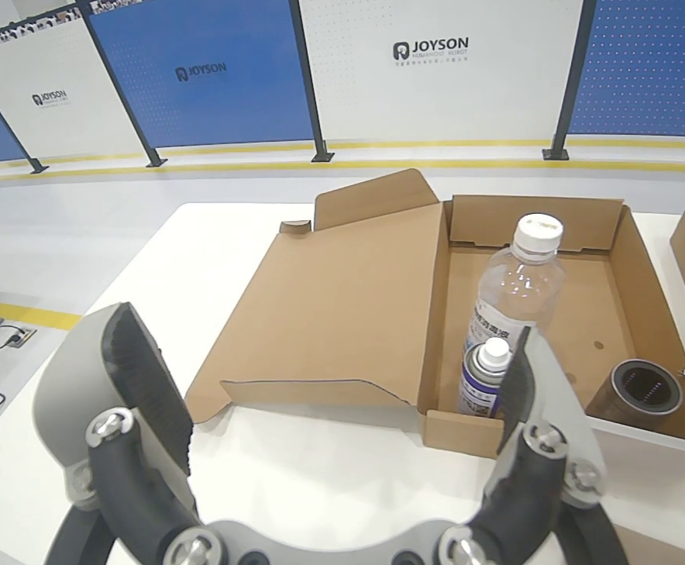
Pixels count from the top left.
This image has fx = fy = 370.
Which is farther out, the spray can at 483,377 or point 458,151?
Point 458,151
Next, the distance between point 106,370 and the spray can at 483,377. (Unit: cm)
Approx. 26.0 cm
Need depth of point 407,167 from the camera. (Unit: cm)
Approx. 230.7 cm
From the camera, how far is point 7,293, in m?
Approx. 1.935 m
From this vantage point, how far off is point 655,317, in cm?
Approx. 35.5 cm
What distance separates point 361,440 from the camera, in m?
Approx. 0.355 m
